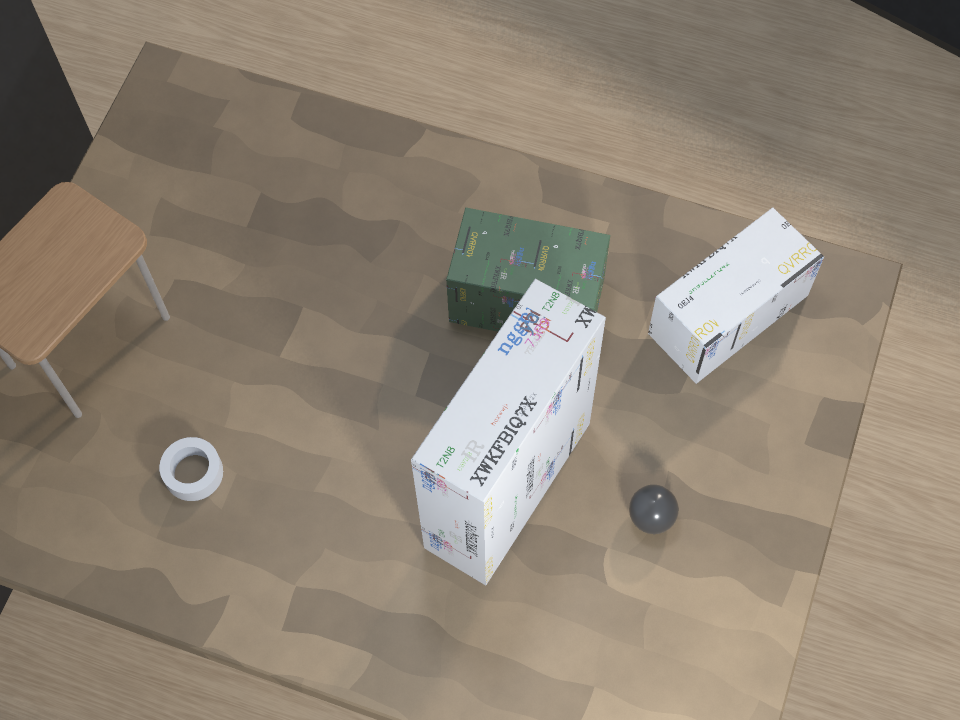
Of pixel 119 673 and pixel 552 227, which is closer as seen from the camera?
pixel 552 227

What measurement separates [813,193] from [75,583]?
123.3cm

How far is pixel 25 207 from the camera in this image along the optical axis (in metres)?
1.56

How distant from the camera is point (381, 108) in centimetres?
212.2

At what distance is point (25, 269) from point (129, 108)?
0.906ft

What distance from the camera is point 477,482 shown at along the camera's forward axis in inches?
39.89

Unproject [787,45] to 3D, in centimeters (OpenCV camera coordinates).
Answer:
(44.5, -45.6, 216.0)

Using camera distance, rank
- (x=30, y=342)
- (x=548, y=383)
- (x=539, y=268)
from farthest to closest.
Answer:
(x=539, y=268)
(x=30, y=342)
(x=548, y=383)

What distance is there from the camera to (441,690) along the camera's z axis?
3.807ft

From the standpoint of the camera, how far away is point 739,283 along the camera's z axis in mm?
1223

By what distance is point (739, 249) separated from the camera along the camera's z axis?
123.6cm

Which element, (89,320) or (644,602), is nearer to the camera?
(644,602)

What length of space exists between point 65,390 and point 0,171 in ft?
1.25

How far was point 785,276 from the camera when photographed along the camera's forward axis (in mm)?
1225

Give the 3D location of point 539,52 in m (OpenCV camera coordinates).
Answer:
(0.086, -0.445, 2.159)

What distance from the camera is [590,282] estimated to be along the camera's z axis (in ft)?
3.99

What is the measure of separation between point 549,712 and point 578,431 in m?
0.23
